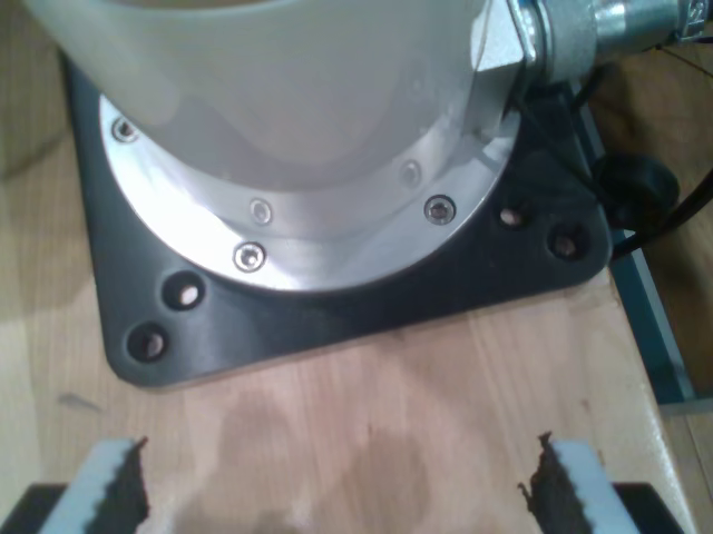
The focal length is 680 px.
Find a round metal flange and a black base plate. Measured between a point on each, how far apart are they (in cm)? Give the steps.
Round metal flange: at (330, 255), depth ≈ 18.5 cm
Black base plate: at (159, 345), depth ≈ 19.7 cm
Difference across the image ≈ 5.6 cm
Depth difference = 19.7 − 18.5 = 1.2 cm
Total distance = √(difference across the image² + depth difference²) = √(5.6² + 1.2²) = 5.7 cm
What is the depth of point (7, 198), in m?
0.213
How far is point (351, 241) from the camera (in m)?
0.185
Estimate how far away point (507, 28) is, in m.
0.162
